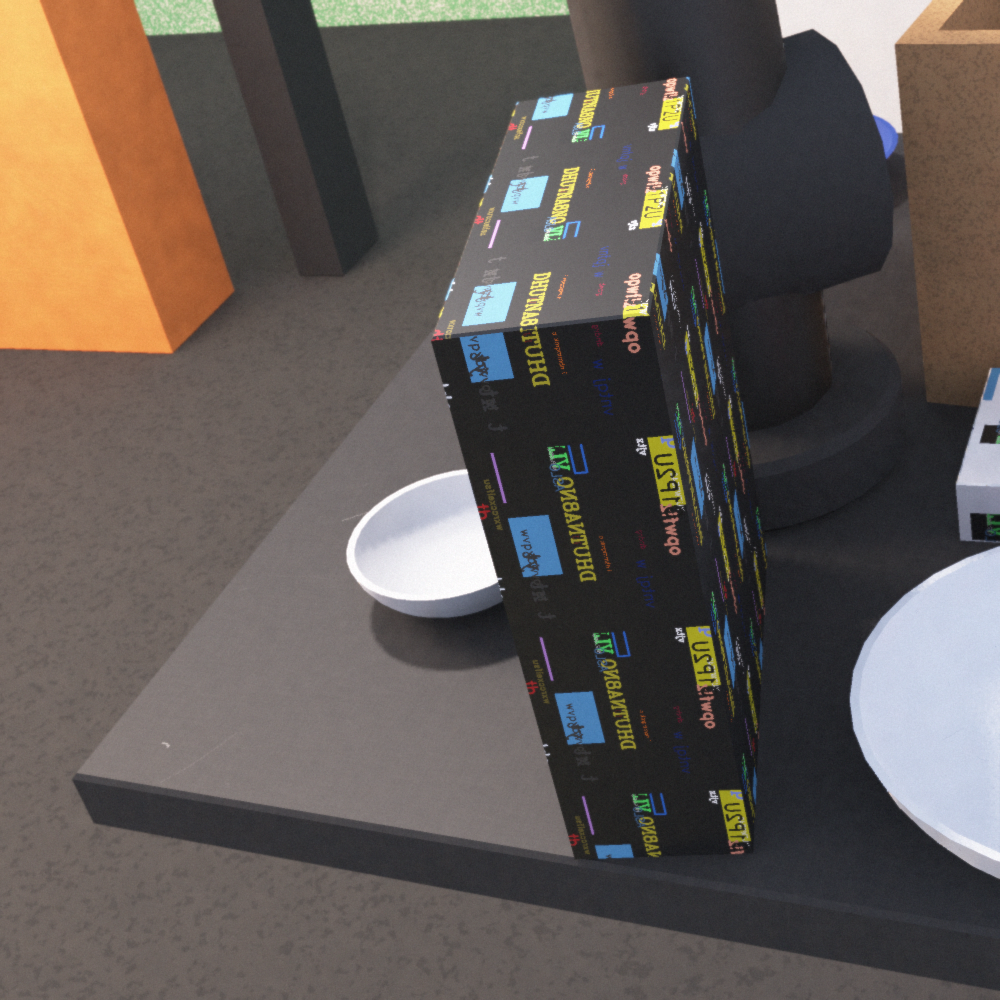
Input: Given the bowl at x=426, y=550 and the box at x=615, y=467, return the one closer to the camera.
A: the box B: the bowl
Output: A
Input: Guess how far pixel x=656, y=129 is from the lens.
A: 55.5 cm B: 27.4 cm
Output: A
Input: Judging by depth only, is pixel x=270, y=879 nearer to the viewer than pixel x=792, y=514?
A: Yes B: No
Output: B
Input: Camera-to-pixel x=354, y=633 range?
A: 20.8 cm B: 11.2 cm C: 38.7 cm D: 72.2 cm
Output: D
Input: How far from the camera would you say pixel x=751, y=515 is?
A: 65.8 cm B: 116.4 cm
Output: A
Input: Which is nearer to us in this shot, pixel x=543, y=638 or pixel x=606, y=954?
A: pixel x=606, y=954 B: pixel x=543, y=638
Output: B
